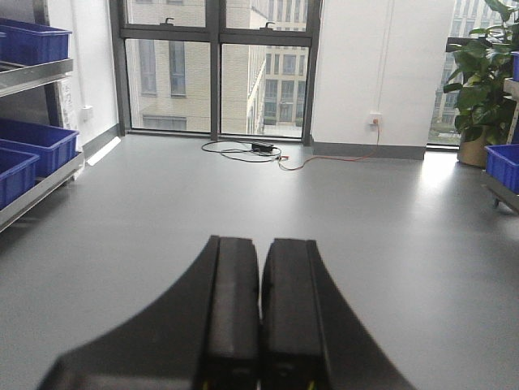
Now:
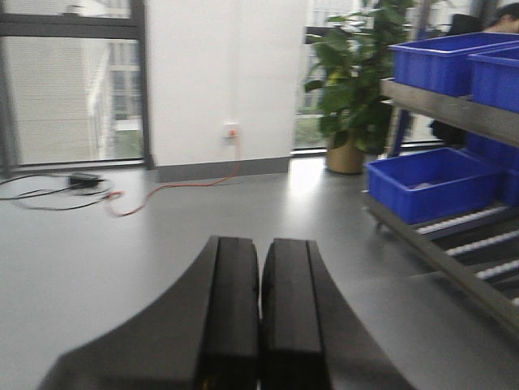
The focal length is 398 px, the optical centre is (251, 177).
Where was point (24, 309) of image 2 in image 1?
[91, 258]
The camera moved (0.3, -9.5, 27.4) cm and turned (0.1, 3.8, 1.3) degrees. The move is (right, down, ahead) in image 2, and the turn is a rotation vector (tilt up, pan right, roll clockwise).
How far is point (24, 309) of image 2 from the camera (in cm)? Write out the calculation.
Match in image 1: (91, 258)
Lens distortion: small
Without the rotation = (91, 258) rotated by (-0.1, -3.8, -1.3) degrees = (61, 265)
Disparity in y = 265 - 309 = -44 px
Pixels from centre = 265 - 177 = 88 px
Depth = (focal length * move down - pixels from centre * move ahead) / disparity = (398 * (-9.5) - 88 * 27.4) / (-44) = (-3781 - 2411.2) / (-44) = -6192.2 / (-44) = 140.7 cm
